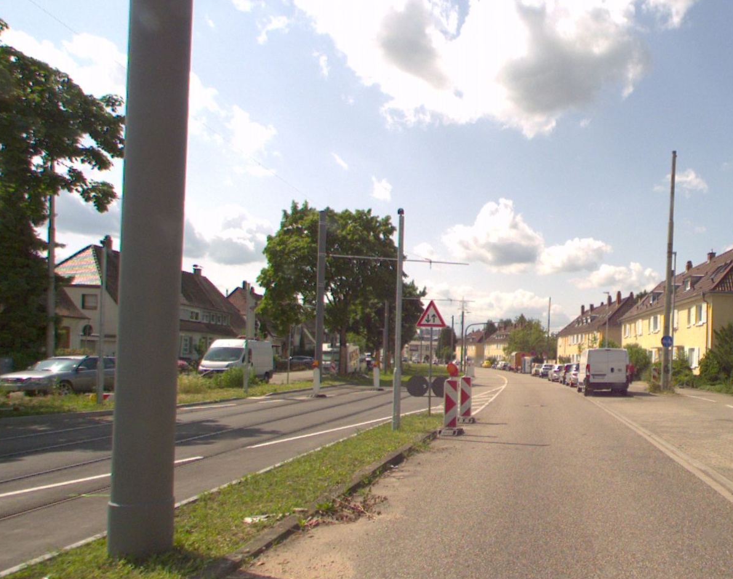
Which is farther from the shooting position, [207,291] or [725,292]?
[207,291]

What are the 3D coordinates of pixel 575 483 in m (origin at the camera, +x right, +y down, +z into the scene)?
(2.53, 2.36, 6.85)

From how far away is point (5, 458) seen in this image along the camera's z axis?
11.2 meters

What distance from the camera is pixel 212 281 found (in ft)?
237

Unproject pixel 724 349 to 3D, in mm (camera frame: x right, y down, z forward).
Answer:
(19890, 3075, 29581)

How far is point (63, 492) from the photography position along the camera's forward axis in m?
8.37

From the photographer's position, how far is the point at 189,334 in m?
58.1

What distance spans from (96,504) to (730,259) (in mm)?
40861

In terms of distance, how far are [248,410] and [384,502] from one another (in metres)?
14.0

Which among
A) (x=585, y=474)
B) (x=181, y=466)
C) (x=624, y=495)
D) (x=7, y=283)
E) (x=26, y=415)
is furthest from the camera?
(x=7, y=283)

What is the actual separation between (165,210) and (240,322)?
221 ft

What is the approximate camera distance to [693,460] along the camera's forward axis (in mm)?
7858

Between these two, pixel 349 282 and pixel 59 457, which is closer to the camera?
pixel 59 457

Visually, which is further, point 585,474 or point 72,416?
point 72,416

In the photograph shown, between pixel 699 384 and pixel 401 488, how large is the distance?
28.7m

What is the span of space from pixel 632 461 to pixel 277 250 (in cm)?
3757

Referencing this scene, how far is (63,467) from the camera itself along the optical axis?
1011 cm

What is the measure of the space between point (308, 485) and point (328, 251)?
37194 mm

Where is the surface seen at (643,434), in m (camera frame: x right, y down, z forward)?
(5.81, 2.99, 11.52)

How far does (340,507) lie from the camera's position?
6439 mm

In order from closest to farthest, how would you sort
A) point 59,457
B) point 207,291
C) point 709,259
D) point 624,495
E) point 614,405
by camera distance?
point 624,495, point 59,457, point 614,405, point 709,259, point 207,291

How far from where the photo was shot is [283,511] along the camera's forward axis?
19.8ft

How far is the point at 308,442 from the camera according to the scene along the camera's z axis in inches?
486
